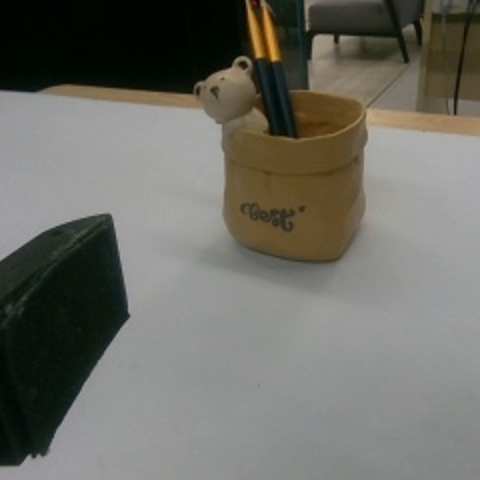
6 in wide hole, the tan pen holder at pixel (295, 203) pass or not Answer: Yes.
Give the depth of the cream bear at pixel (225, 93) relative to the camera. In inches, please. Tell me briefly. Answer: Around 8.1 in.
